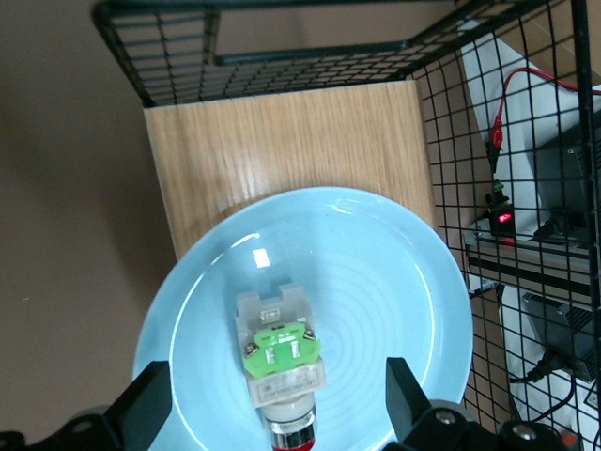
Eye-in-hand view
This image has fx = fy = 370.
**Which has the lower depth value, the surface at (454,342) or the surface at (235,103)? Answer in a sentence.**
The surface at (235,103) is closest.

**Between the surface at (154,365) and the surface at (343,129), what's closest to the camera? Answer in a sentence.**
That would be the surface at (154,365).

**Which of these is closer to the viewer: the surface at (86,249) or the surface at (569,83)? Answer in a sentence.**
It looks like the surface at (86,249) is nearer.

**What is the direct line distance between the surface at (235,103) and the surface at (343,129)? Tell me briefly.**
Roughly 2.4 inches in a straight line.

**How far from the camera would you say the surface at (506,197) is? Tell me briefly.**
Roughly 16.8 inches from the viewpoint.

